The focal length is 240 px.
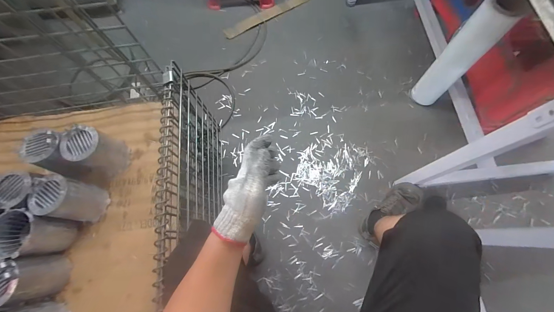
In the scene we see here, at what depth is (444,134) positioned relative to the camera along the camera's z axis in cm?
100.8

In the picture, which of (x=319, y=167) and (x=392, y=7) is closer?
(x=319, y=167)

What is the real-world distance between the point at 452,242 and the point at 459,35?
0.732 metres

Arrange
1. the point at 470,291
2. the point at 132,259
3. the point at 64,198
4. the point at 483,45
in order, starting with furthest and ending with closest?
the point at 483,45
the point at 132,259
the point at 64,198
the point at 470,291

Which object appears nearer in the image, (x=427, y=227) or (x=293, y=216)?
(x=427, y=227)

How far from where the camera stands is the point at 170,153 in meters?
0.558

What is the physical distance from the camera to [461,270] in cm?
41.5

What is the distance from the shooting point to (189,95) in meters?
0.692

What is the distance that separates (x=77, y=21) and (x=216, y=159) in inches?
20.92

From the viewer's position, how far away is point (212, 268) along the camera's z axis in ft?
1.181

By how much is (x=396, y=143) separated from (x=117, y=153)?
1020mm

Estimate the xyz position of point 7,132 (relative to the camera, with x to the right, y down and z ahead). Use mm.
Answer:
(-809, -71, 723)

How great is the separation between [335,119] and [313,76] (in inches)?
9.75

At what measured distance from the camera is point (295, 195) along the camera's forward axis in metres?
0.994

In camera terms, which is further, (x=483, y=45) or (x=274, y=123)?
(x=274, y=123)

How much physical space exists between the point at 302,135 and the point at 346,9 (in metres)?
0.753

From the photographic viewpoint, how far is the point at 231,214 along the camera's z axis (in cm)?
34.8

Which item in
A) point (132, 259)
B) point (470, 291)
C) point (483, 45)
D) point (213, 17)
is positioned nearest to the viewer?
point (470, 291)

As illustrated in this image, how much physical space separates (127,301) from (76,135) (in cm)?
39.4

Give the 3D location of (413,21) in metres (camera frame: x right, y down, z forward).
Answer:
(0.664, -0.656, 1.175)

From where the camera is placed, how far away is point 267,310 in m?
0.421

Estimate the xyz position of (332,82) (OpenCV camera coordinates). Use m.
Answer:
(0.266, -0.354, 1.157)

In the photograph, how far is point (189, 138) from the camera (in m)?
0.660
